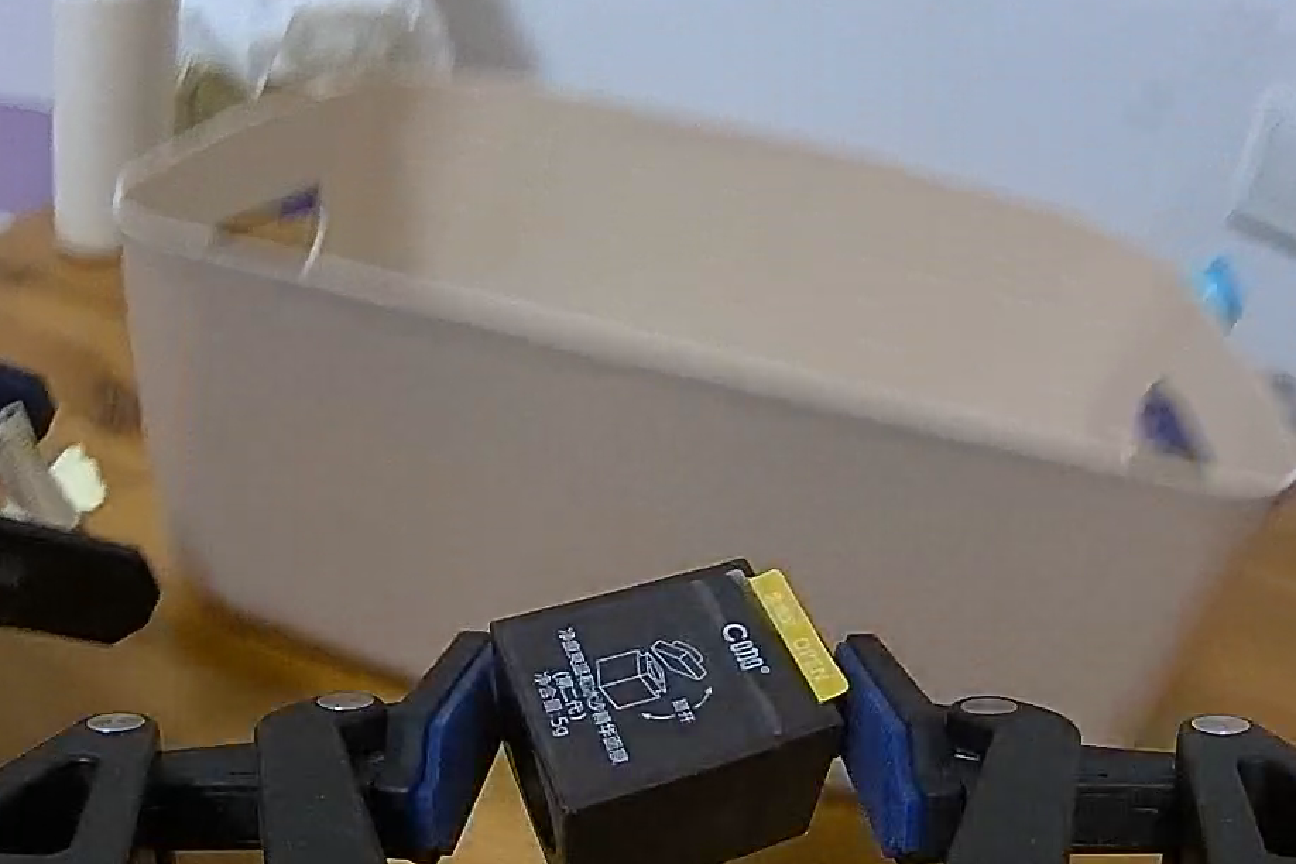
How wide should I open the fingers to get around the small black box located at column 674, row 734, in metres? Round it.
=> Probably around 0.04 metres.
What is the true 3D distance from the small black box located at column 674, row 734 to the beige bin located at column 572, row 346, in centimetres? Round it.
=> ~9 centimetres
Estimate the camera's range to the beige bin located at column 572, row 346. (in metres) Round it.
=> It's roughly 0.20 metres from the lens.
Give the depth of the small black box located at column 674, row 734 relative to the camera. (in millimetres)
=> Approximately 118 millimetres.
